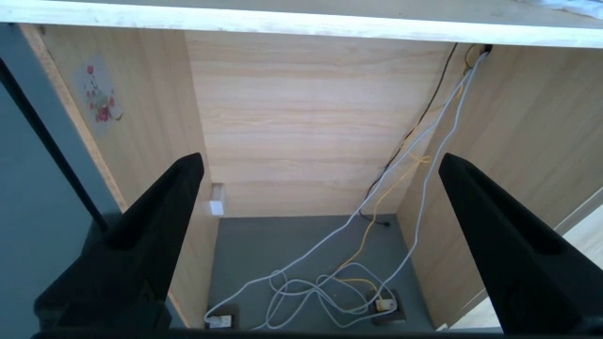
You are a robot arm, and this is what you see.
What distance is the surface at (x=351, y=99) from the camera at? Tell me briefly.
=> Maybe 0.923 m.
Say the depth of the surface at (x=249, y=160). Answer in a sentence.
=> I'd estimate 1.052 m.
Depth estimate for the surface at (x=410, y=310), please. Tell me briefly.
=> Roughly 1.115 m from the viewpoint.
In this picture, how far from the camera is the surface at (x=430, y=285)? Answer in a sentence.
=> The camera is 1.101 m from the surface at (x=430, y=285).
Please tell me the depth of the surface at (x=210, y=167) as seen from the camera. Answer in a sentence.
=> It's about 1.061 m away.
